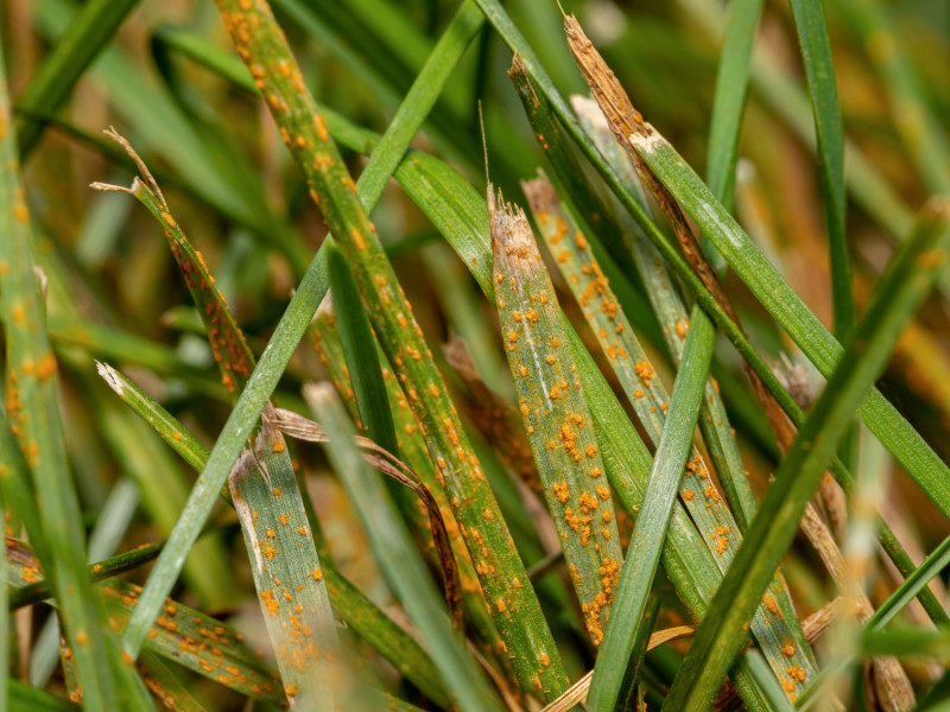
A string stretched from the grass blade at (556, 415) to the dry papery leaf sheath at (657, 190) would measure 14 millimeters.
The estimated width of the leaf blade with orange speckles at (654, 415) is 4 millimeters.
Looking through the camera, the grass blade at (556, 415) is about 53 millimeters away.
